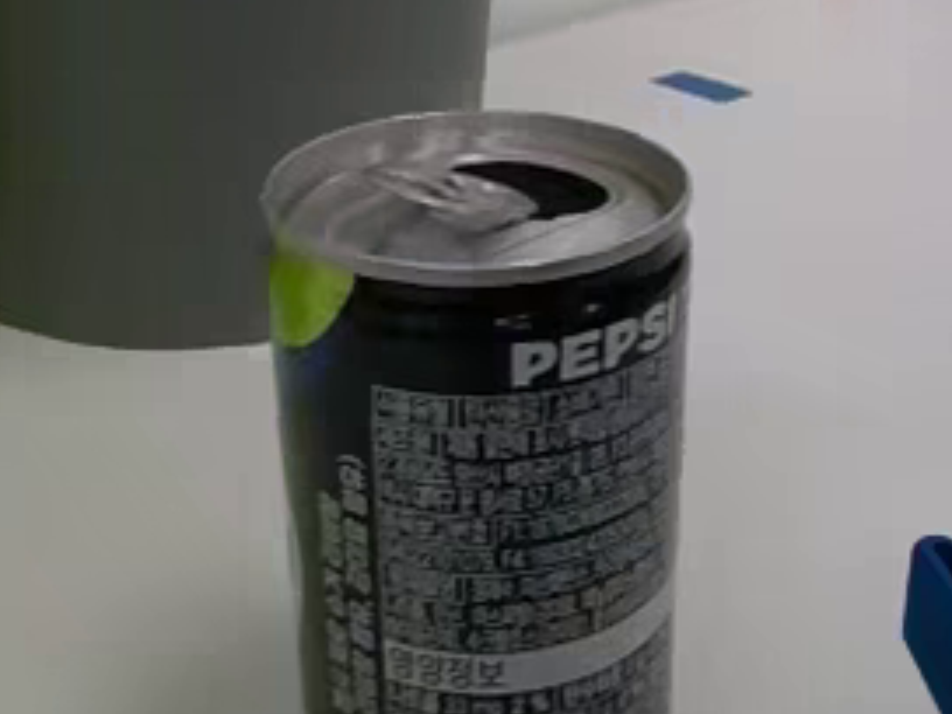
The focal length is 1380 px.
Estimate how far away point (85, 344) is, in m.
0.36
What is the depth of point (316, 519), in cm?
16.9
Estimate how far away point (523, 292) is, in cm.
14.7
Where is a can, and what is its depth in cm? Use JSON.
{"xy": [484, 383], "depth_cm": 14.9}
